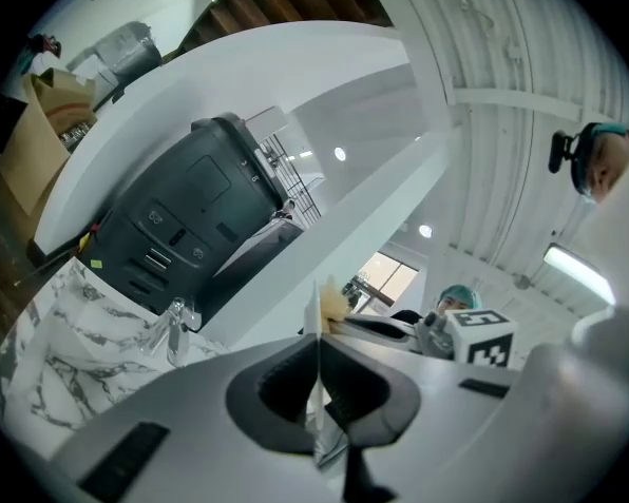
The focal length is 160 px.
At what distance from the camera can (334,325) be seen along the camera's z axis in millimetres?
151

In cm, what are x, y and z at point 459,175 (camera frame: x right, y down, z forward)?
(144.7, -77.9, 117.2)

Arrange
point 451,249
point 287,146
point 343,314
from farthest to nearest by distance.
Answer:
point 287,146
point 451,249
point 343,314

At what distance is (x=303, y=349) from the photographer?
8.2 centimetres

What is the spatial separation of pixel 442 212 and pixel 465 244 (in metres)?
0.592

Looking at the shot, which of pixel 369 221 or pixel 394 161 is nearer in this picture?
pixel 369 221

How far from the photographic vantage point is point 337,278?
0.628 m

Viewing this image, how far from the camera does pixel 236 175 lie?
57.9 cm

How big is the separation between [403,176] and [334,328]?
0.819 metres

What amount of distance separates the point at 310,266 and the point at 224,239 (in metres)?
0.420

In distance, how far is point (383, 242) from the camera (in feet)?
2.342

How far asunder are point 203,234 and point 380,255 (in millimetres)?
6994

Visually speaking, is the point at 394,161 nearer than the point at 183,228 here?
No

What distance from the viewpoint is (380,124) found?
3178 millimetres

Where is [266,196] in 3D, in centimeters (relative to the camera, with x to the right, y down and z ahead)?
(-22.3, -25.5, 70.5)

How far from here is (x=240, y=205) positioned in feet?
2.115

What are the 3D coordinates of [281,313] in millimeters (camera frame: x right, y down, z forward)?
(-119, 221, 537)

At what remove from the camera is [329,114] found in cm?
377.0

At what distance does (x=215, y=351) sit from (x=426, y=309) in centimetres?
420.2

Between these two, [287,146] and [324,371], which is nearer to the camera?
[324,371]

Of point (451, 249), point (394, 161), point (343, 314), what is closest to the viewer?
point (343, 314)

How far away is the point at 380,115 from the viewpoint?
2998 millimetres

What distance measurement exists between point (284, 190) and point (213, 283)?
0.817m
